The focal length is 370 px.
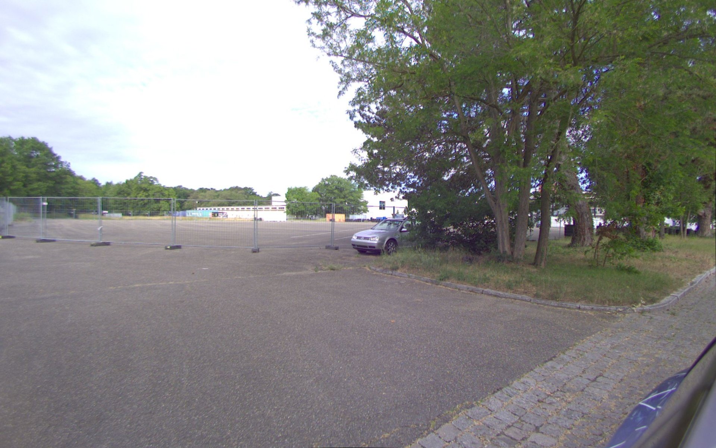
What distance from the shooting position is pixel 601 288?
24.2 feet

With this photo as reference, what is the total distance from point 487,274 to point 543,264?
305 centimetres

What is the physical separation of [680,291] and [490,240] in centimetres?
471

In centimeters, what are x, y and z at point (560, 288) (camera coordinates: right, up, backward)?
(411, -130, -735)

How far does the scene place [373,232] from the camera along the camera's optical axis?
14255 mm

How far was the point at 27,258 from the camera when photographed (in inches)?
446

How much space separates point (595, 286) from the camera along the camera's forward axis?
7.37 metres

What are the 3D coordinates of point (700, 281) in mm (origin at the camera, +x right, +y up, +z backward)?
(9105, -1562, -9700)

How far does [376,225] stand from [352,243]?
1.48 metres

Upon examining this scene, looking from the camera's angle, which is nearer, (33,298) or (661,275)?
(33,298)

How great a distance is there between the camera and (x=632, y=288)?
7.57 metres

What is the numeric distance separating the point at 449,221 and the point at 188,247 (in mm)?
10734

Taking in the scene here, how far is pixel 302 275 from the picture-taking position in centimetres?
935

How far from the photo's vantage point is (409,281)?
8897mm

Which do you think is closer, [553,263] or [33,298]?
[33,298]

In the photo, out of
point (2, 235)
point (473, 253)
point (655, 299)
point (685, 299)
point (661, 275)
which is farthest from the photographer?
point (2, 235)

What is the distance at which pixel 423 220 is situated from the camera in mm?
12170

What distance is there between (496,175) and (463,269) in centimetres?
233

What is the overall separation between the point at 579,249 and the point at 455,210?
7.71m

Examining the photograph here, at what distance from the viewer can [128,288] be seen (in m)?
7.13

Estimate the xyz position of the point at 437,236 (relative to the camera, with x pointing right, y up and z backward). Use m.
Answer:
(2.73, -0.51, -12.01)

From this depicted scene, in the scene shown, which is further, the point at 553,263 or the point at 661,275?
the point at 553,263

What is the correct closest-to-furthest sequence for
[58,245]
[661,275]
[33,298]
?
[33,298] < [661,275] < [58,245]
